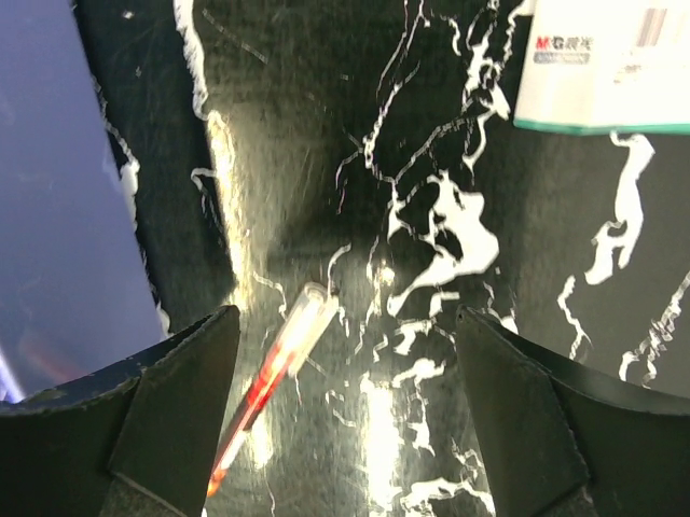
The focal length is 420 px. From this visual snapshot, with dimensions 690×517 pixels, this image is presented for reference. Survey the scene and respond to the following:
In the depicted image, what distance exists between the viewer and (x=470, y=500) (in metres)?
0.214

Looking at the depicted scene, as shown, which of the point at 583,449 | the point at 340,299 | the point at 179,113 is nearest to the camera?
the point at 583,449

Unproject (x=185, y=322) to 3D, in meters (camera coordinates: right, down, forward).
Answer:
(-0.070, 0.026, 0.182)

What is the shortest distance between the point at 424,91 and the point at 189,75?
0.249 ft

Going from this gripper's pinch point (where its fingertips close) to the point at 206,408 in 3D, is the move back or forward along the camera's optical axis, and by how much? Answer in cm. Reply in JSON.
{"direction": "back", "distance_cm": 3.5}

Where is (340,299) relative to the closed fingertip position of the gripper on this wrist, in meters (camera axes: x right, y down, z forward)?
(-0.002, -0.005, 0.019)

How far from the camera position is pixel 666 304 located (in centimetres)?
15.4

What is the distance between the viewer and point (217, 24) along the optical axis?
129 mm

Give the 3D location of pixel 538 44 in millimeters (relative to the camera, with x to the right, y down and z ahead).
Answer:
(54, -62, 119)

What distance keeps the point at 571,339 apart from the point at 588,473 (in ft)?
0.366

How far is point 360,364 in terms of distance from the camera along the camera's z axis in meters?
0.182

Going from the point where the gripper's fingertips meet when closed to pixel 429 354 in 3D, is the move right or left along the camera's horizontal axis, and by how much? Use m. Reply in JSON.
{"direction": "right", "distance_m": 0.035}

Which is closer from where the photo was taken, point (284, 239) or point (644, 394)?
point (644, 394)

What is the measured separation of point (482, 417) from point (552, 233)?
0.070 meters

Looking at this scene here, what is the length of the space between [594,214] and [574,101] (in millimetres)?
43

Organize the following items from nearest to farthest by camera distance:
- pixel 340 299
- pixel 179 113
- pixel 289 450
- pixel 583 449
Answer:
pixel 583 449
pixel 179 113
pixel 340 299
pixel 289 450

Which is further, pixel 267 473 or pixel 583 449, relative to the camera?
pixel 267 473

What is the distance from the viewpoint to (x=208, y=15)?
12.8 centimetres

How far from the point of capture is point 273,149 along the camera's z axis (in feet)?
0.473

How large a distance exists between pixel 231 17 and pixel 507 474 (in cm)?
14.8

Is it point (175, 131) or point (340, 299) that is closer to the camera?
point (175, 131)

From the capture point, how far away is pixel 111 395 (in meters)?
0.074

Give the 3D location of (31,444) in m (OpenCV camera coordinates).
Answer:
(-0.040, 0.023, 0.052)

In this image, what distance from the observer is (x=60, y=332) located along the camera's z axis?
7.11 inches

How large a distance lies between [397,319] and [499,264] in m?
0.045

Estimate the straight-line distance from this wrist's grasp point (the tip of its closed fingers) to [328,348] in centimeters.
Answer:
3.6

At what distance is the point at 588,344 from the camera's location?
16.5cm
